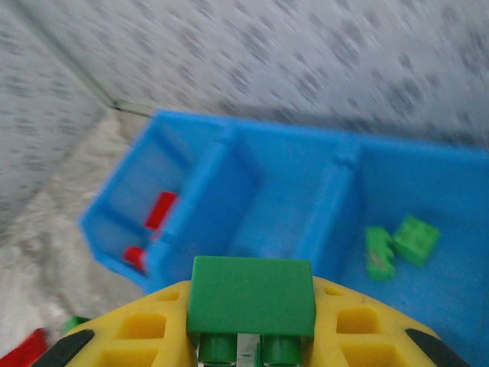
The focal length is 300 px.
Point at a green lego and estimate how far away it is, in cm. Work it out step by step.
Pixel: (416, 237)
Edge pixels: (404, 257), (424, 222)
Size in the image = √((424 - 404)² + (257 - 222)²) = 40 px
Physical size ≈ 4.3 cm
Depth = focal length · physical size / size in the image = 300 · 4.3 / 40 = 32.2 cm
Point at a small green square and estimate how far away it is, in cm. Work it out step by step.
Pixel: (240, 294)
Edge pixels: (190, 294), (314, 298)
Size in the image = √((314 - 190)² + (298 - 294)²) = 124 px
Physical size ≈ 3.0 cm
Depth = focal length · physical size / size in the image = 300 · 3.0 / 124 = 7.3 cm
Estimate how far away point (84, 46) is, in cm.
63.0
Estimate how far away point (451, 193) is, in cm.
29.7
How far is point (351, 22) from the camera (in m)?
0.28
